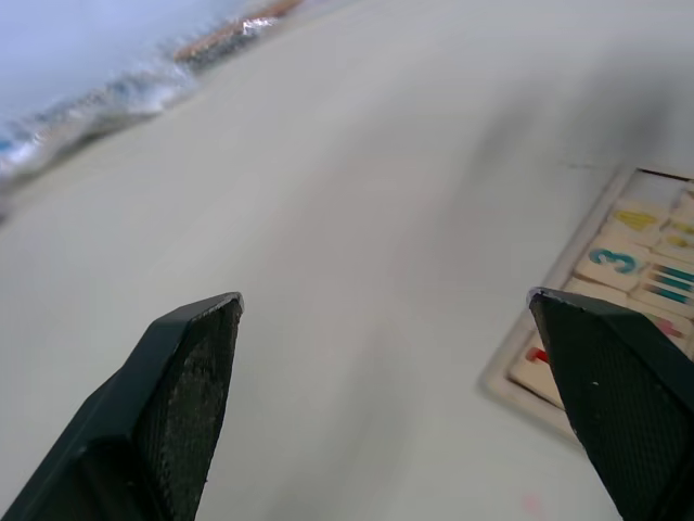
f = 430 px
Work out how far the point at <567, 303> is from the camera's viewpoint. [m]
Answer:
0.088
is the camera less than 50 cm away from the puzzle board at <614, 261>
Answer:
yep
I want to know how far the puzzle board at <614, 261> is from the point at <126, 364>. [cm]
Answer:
23.6
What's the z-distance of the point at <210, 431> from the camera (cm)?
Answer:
7.9
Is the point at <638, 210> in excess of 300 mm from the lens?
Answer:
nope
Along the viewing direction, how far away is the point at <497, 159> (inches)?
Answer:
12.1
